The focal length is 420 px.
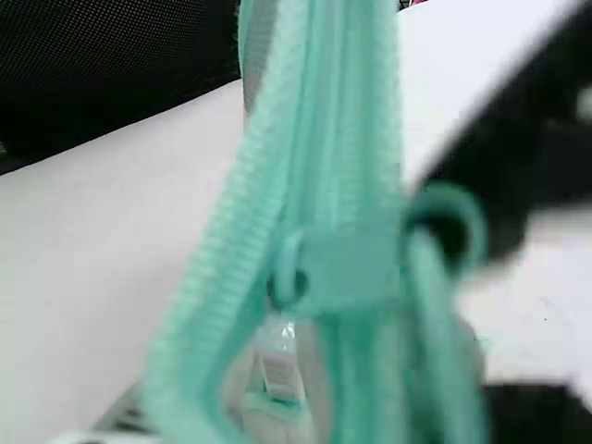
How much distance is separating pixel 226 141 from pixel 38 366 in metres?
0.18

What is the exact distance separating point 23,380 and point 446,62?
339 millimetres

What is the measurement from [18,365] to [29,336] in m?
0.02

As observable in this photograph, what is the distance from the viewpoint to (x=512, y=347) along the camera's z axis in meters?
0.21

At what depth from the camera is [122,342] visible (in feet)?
0.75

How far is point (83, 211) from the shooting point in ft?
0.90

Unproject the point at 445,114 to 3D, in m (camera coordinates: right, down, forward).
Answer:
(0.101, -0.075, 0.286)

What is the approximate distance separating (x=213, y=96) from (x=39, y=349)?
222 millimetres

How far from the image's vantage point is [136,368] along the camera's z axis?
22.1cm

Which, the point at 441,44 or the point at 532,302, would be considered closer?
the point at 532,302

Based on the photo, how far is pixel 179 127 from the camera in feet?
1.00

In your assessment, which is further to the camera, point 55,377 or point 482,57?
point 482,57

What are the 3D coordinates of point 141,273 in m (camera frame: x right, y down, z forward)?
(-0.093, 0.030, 0.248)

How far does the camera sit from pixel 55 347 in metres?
0.23

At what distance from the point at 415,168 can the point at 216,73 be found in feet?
0.81

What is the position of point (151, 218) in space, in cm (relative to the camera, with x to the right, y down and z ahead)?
(-9.3, -0.3, 26.7)

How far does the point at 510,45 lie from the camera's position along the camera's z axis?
0.31 meters

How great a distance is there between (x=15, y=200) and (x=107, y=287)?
10.5 cm

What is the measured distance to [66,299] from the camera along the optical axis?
0.24 meters

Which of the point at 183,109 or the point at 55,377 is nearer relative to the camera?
the point at 55,377

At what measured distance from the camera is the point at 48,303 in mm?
244
